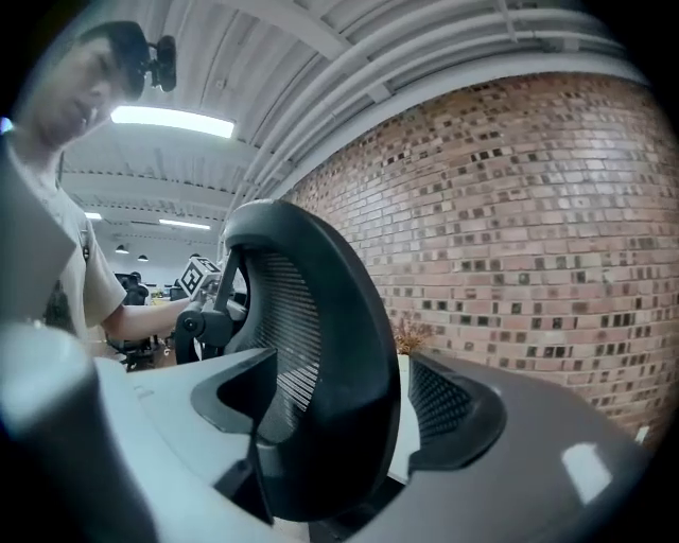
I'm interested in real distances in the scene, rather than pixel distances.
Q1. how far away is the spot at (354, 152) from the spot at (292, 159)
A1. approx. 1101 mm

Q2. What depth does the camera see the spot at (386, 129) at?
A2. approx. 921 mm

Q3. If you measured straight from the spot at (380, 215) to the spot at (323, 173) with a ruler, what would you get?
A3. approx. 882 mm

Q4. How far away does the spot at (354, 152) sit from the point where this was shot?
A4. approx. 1131 mm

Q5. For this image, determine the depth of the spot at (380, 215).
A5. approx. 952 mm

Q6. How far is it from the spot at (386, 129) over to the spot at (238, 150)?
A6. approx. 1861 mm

